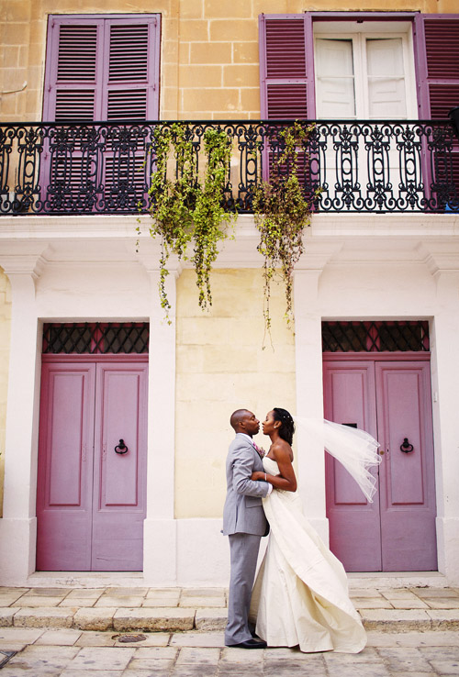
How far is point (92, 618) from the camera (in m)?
5.207
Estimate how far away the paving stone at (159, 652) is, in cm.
462.5
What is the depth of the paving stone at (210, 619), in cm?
517.6
